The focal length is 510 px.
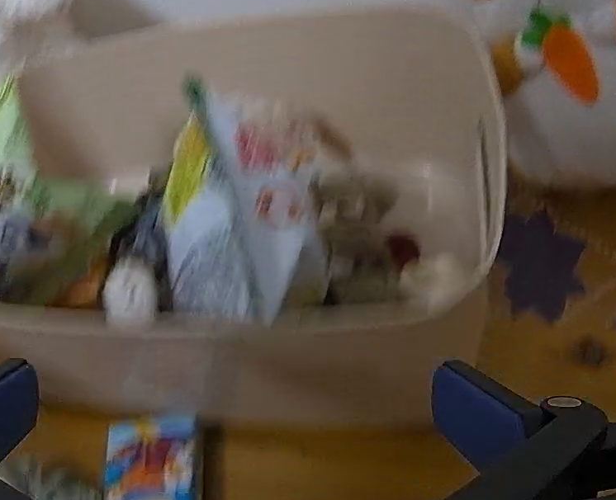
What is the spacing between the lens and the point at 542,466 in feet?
0.237

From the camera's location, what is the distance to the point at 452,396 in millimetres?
115

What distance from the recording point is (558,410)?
89mm

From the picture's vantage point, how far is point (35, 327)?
0.178 meters

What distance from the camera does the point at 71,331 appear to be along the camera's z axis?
176 millimetres
